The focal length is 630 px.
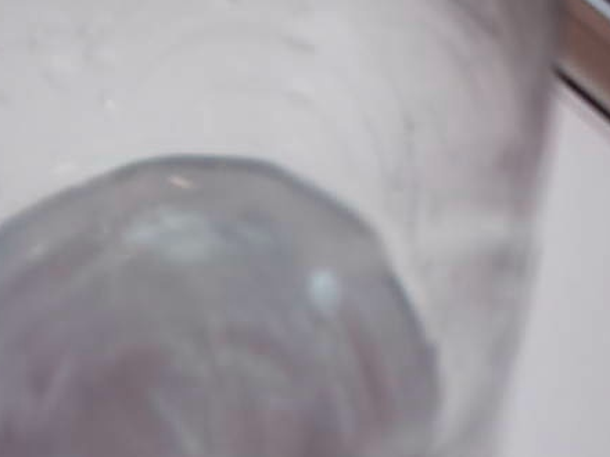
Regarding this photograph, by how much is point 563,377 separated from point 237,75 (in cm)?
19.7

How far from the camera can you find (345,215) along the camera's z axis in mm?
272

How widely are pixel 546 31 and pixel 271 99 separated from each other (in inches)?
9.10

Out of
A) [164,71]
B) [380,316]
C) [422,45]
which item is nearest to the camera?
[380,316]

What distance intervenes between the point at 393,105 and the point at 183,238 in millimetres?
140

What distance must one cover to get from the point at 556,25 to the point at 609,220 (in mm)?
164

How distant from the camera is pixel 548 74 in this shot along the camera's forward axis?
398 millimetres

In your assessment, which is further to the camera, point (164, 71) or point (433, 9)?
point (433, 9)

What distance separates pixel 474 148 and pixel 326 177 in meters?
0.093

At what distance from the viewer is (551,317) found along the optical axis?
28.9cm

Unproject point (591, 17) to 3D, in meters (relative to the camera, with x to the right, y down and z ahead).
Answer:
(0.212, -0.157, 0.471)

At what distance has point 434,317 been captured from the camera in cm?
26.2

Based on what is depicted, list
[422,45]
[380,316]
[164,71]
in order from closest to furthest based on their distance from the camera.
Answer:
1. [380,316]
2. [164,71]
3. [422,45]

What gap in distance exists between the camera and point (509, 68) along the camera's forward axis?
1.247 ft

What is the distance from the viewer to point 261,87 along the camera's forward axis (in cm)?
30.0

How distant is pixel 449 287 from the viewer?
0.273 m

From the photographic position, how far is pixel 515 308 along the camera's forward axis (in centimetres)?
28.3

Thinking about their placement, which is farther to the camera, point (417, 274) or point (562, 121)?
point (562, 121)

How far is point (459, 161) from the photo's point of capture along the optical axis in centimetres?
31.7

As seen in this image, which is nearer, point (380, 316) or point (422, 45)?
point (380, 316)

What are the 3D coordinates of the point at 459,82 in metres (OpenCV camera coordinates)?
(0.086, -0.082, 0.351)

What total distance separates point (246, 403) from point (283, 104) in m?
0.148

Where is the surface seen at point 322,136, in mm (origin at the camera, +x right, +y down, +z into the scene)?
(8, -43, 293)
